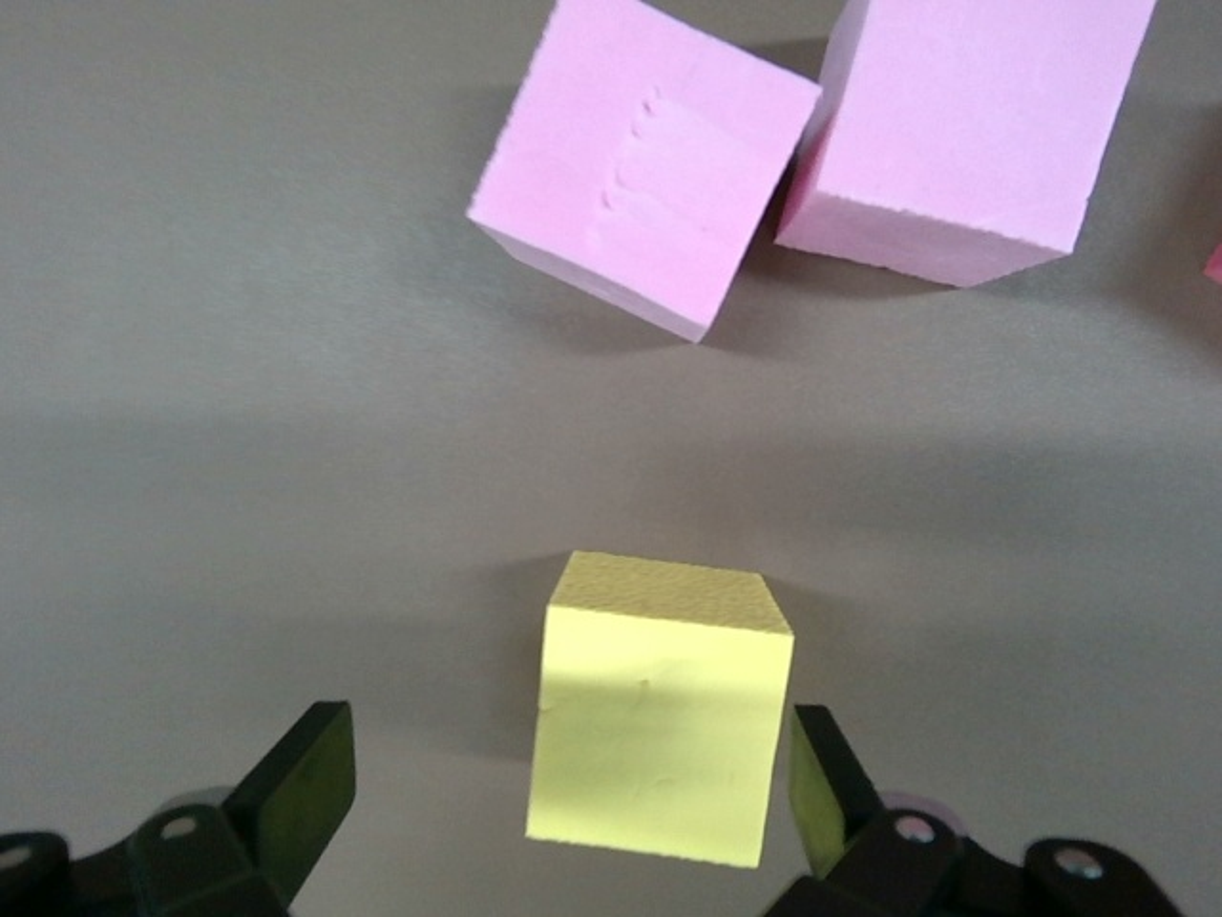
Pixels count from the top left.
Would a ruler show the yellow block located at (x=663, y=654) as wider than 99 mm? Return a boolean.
false
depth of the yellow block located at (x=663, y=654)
0.182 m
